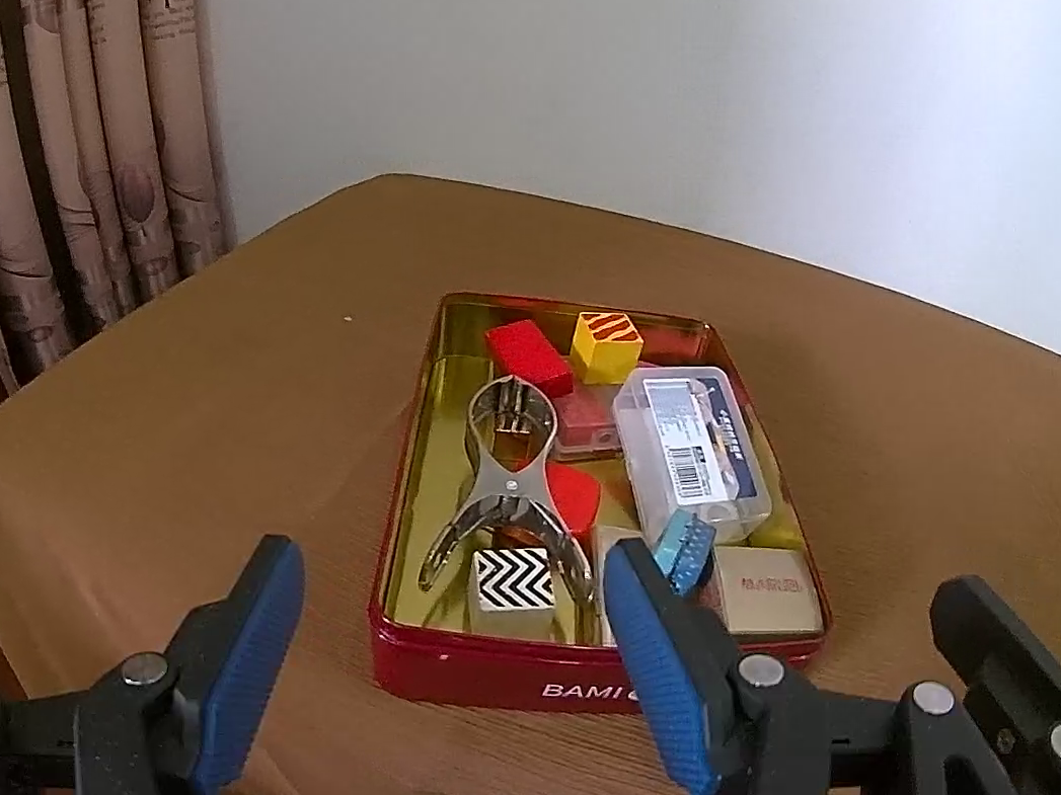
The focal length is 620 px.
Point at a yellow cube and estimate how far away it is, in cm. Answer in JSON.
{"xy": [605, 352], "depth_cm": 36.9}
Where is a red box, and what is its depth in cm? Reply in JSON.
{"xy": [425, 654], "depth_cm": 21.0}
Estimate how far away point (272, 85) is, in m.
0.810
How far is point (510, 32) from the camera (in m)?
0.651
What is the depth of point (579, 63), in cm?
64.0
